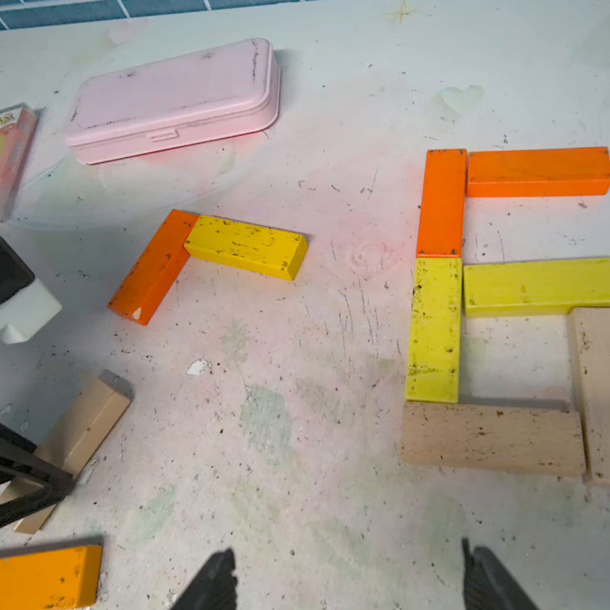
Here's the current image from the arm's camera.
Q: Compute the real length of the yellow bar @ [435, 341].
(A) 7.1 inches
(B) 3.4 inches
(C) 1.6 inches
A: B
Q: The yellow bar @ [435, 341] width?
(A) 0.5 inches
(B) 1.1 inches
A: B
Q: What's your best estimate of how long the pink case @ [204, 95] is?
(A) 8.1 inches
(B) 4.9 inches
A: A
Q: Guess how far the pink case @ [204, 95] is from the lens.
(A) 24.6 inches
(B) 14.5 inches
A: B
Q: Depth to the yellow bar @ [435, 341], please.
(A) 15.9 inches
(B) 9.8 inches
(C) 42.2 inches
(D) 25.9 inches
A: B
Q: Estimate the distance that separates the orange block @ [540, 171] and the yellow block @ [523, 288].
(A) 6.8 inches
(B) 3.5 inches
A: B
